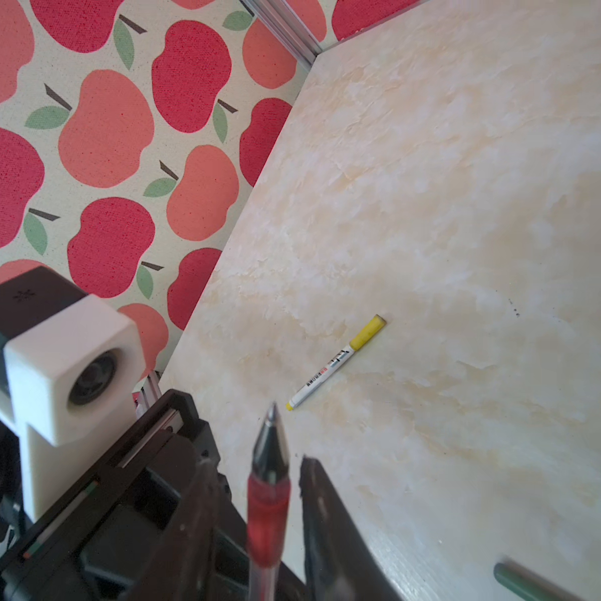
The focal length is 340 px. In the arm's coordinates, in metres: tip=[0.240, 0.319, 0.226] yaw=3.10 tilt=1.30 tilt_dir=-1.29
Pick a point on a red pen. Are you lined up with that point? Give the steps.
Red pen: at (268, 485)
Where the gripper would land if lowered vertically: (519, 529)
Offset right in the picture ≈ 0.020 m, ignoring height (the point only appears left of the landing spot because of the viewpoint)
Offset up in the picture ≈ -0.006 m, ignoring height (the point only appears above the landing spot because of the viewpoint)
Picture right, in the arm's axes = (cos(yaw), sin(yaw)) = (cos(3.10), sin(3.10)) = (-0.999, 0.042)
Picture up, in the arm's axes = (-sin(yaw), cos(yaw)) = (-0.042, -0.999)
Move = offset right × picture right + offset up × picture up = 0.020 × (-0.999, 0.042) + (-0.006) × (-0.042, -0.999) = (-0.020, 0.007) m
New position = tip + move = (0.240, 0.319) + (-0.020, 0.007) = (0.220, 0.326) m
Length of the move = √((-0.020)² + 0.007²) = 0.021 m
Lined up (within 0.02 m)? 0.021 ≥ 0.02, so no
